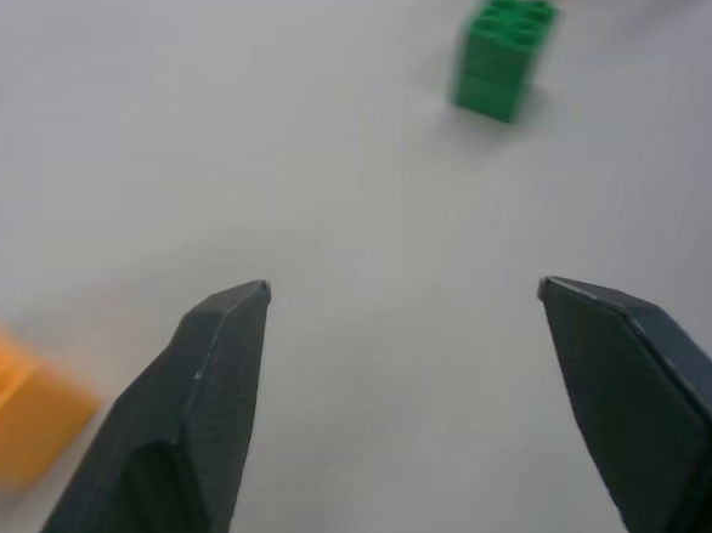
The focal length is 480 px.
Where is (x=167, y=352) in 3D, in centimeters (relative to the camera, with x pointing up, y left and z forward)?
(-1.2, 2.7, 6.8)

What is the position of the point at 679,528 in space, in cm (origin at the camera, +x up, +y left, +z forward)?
(-3.4, -4.2, 6.2)

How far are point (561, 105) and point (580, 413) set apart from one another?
0.171 meters

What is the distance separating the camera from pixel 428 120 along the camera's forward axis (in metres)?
0.214

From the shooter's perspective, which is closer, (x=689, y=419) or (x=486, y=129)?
(x=689, y=419)

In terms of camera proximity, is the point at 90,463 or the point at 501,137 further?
the point at 501,137

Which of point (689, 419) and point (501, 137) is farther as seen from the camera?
point (501, 137)

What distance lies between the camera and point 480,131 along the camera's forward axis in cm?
20.9

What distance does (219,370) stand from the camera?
0.224 ft

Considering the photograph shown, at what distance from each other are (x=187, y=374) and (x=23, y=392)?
0.093 m

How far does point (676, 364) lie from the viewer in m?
0.063

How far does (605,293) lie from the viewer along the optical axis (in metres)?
0.084

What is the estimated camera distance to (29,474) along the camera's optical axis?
5.55 inches

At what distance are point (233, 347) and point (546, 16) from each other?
7.41 inches

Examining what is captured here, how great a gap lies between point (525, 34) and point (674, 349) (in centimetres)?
15.9

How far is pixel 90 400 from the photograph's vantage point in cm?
14.8

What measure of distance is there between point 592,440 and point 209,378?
6.2 centimetres

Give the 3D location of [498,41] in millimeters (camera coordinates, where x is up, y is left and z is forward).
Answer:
(89, -56, 187)

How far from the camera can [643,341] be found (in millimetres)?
68

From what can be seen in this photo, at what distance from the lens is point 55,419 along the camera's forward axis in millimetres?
139

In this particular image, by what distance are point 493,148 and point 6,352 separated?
0.186 m
